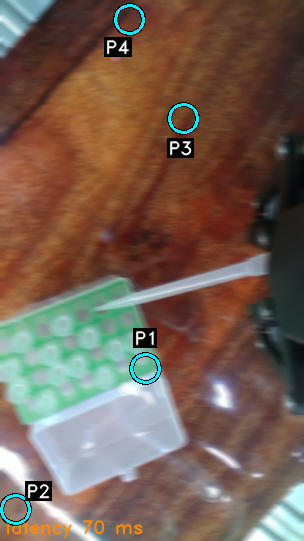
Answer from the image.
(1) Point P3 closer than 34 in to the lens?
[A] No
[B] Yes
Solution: B
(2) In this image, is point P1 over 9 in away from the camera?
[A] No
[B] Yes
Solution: B
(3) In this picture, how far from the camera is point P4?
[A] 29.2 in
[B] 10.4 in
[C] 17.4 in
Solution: C
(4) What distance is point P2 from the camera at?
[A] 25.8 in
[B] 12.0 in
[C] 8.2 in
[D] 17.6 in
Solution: D
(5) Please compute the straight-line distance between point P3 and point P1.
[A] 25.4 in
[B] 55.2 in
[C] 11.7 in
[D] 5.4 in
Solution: C
